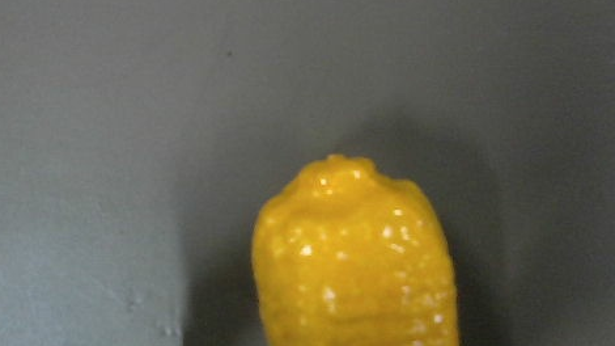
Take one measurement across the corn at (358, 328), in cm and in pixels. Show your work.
Real span ≈ 4.0 cm
Edge pixels: (267, 335), (455, 321)
Span in the image = √((455 - 267)² + (335 - 321)²) = 189 px
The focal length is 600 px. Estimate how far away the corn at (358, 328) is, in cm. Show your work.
Distance = focal length × real span / span in the image = 600 × 4.0 / 189 = 12.7 cm
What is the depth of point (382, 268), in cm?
12.2
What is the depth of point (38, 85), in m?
0.151
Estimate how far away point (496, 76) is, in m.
0.148
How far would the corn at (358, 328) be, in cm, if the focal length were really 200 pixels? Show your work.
Distance = focal length × real span / span in the image = 200 × 4.0 / 189 = 4.2 cm
